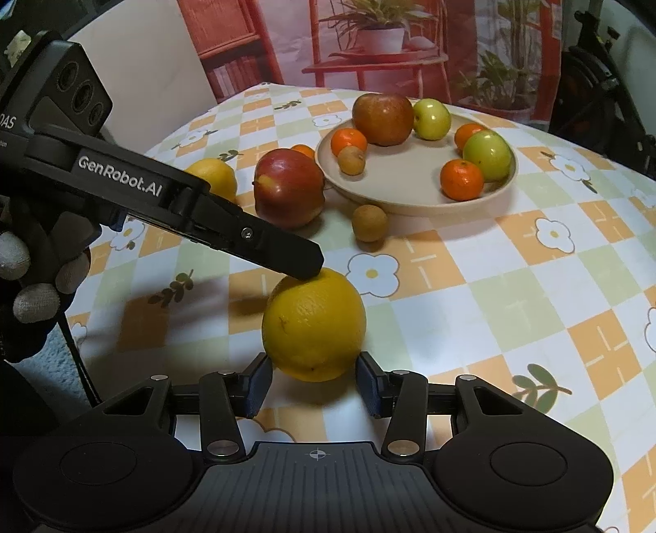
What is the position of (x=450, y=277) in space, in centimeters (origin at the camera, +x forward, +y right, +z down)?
(19.6, 9.4, -0.6)

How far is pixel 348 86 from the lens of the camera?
31.12 inches

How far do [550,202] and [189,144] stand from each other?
1.658 ft

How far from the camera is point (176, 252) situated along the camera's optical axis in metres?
0.27

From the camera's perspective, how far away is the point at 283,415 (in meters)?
0.17

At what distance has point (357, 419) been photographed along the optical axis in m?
0.16

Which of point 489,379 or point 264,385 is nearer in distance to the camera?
point 264,385

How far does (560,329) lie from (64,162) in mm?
274

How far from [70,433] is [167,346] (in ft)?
0.56

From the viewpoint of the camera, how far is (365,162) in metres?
0.29

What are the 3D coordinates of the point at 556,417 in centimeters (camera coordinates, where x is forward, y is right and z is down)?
(12.3, 14.0, 7.6)

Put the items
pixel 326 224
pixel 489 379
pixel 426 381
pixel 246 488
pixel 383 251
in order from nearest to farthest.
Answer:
pixel 246 488 < pixel 426 381 < pixel 489 379 < pixel 383 251 < pixel 326 224

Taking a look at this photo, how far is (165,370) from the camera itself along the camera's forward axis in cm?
19.8

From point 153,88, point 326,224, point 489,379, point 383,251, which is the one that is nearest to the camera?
point 489,379

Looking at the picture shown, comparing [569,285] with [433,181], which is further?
[433,181]

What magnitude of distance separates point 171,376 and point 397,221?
20.9 centimetres

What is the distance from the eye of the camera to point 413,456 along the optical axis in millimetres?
56

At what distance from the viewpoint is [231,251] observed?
0.425 feet

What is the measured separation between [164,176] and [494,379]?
190 millimetres

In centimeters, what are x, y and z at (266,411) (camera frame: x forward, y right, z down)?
(17.0, -2.8, 7.4)

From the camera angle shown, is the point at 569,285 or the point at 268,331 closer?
the point at 268,331

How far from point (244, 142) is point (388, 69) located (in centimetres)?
66.1

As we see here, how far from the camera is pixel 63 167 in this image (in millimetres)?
77
